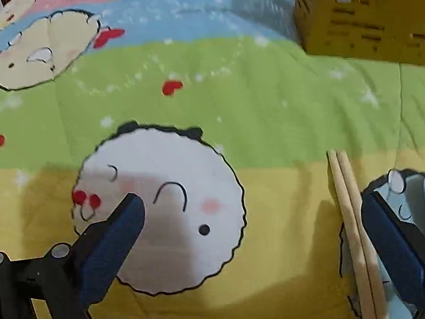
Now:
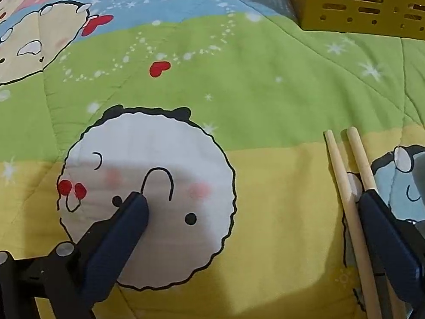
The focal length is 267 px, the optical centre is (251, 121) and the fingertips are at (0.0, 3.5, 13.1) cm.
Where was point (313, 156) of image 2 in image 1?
[314, 176]
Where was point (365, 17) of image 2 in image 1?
[366, 44]
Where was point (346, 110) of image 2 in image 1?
[346, 133]
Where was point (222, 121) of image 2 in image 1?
[232, 142]
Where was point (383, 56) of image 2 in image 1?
[381, 82]
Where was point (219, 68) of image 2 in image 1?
[229, 90]
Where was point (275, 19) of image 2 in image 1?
[281, 43]
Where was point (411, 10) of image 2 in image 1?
[410, 38]
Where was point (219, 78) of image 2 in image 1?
[229, 100]
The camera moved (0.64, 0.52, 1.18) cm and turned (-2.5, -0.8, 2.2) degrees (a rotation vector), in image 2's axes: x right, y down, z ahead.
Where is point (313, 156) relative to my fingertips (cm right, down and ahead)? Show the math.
Match in image 1: (314, 176)
Lens distortion: small
With the camera's turn undone = (314, 176) rotated by (2.5, 0.8, -2.2) degrees = (319, 162)
Shift in x = 319 − 313 = 6 px, too small to triangulate
Estimated depth ≈ 12.6 cm
Right of the camera = (x − centre x) × depth ÷ focal length = (313 − 251) × 12.6 ÷ 267 = 2.9 cm
Down from the camera = (y − centre y) × depth ÷ focal length = (156 − 121) × 12.6 ÷ 267 = 1.7 cm
Offset = (right, down, depth) − fingertips = (2.9, 1.7, 12.6) − (0.0, 3.5, 13.1) = (2.9, -1.8, -0.5) cm
Would closing now pinch that exact spot? no
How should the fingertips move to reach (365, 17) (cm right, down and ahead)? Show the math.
Match in image 1: (366, 44)
Lens distortion: too large to triangulate
Estimated depth ≈ 18.6 cm
Right of the camera ≈ 9.1 cm
Down from the camera ≈ -8.3 cm
Offset = (right, down, depth) − fingertips = (9.1, -8.3, 18.6) − (0.0, 3.5, 13.1) = (9.1, -11.8, 5.5) cm
Would closing now pinch that exact spot? no
